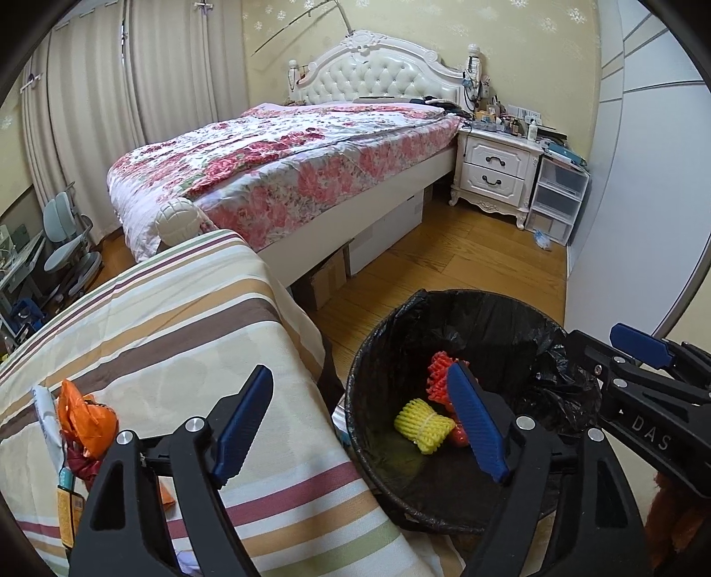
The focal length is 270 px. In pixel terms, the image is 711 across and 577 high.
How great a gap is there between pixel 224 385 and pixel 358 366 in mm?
126

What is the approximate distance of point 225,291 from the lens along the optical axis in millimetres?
228

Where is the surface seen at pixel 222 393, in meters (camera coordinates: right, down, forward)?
(-0.090, 0.063, 0.155)

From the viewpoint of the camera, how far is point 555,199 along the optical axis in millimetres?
1274

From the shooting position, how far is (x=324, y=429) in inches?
5.73

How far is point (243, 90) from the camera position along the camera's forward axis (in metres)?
2.185

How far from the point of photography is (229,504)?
103 millimetres

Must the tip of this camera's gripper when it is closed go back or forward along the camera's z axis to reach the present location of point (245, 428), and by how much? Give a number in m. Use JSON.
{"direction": "back", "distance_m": 0.050}

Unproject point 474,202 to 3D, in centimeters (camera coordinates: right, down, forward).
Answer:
(75.5, -62.8, 159.7)

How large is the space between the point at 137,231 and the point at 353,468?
24.30 inches

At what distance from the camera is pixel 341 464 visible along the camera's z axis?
0.425 feet

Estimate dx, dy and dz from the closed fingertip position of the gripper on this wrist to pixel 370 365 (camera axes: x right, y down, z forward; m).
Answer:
(0.011, 0.032, 0.135)

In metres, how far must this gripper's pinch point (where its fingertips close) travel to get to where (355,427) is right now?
0.102

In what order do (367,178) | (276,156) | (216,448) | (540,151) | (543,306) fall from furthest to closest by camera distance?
(540,151)
(543,306)
(367,178)
(276,156)
(216,448)

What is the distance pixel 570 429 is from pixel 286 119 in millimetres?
1813

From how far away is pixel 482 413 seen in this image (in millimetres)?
78

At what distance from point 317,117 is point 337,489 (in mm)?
1585

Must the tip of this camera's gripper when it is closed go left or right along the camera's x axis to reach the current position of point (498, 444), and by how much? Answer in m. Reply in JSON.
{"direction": "right", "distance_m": 0.041}

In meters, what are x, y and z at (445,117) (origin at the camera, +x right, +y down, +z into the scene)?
(0.490, -1.027, 1.244)

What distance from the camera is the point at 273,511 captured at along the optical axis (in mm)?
105

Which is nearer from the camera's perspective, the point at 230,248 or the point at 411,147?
the point at 230,248

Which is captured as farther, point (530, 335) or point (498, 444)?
point (530, 335)

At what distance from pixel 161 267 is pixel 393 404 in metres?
0.329

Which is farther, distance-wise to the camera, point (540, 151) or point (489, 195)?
point (489, 195)

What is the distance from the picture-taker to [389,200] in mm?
1098

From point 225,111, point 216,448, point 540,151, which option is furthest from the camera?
point 225,111

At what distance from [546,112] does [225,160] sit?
1.965 metres
